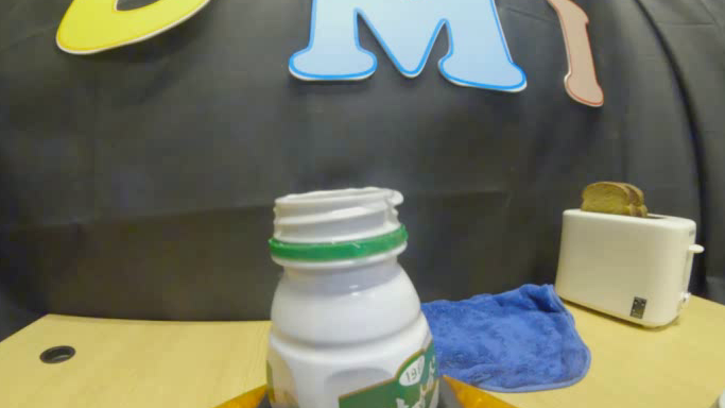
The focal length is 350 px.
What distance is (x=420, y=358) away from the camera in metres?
0.092

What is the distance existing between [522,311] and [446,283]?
129mm

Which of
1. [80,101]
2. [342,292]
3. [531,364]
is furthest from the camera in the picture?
[80,101]

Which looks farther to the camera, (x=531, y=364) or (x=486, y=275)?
(x=486, y=275)

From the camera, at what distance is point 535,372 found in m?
0.264

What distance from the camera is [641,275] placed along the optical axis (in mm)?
336

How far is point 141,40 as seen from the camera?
1.249 feet

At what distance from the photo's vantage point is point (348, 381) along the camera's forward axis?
0.272ft

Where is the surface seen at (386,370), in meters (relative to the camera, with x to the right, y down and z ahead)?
(0.007, 0.053, 0.085)

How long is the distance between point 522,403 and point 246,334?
1.133 ft

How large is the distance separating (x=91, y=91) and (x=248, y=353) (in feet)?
1.603

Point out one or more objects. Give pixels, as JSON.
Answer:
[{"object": "water bottle", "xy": [351, 360]}]

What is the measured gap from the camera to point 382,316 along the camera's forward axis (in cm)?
9.0

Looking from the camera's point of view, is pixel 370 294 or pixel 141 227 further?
pixel 141 227

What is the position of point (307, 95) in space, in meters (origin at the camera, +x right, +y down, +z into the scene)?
(-0.073, -0.168, 0.433)

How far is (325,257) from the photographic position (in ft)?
0.290

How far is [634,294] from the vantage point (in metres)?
0.342

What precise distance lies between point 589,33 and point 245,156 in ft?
2.563
